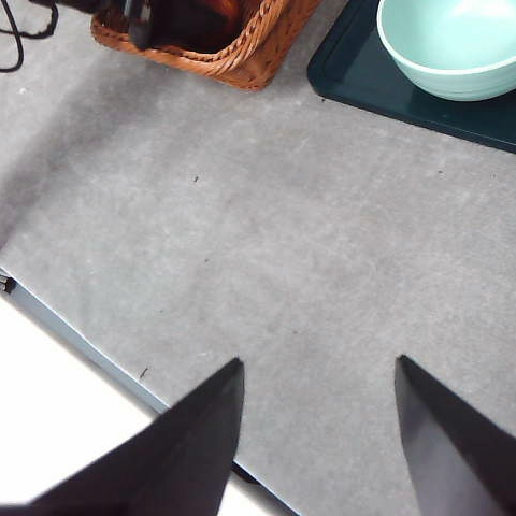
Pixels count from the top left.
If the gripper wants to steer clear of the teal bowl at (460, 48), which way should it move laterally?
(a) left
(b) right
(a)
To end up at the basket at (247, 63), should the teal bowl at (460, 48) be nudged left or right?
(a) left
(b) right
(a)
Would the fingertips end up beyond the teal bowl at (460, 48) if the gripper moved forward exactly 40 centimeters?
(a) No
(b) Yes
(b)
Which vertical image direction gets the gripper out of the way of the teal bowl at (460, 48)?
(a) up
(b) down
(b)
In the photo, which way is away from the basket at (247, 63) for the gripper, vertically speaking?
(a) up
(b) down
(b)
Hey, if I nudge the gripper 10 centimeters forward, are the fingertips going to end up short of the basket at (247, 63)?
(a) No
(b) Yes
(b)
